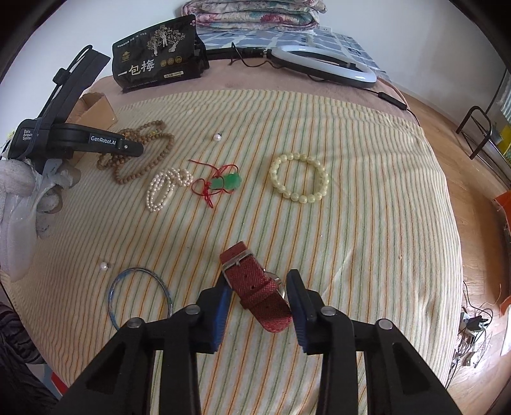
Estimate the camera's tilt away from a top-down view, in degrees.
28
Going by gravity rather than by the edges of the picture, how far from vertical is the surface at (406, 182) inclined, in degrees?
90
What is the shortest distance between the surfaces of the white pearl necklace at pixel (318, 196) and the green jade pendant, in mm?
28
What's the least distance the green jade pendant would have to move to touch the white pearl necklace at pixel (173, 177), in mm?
21
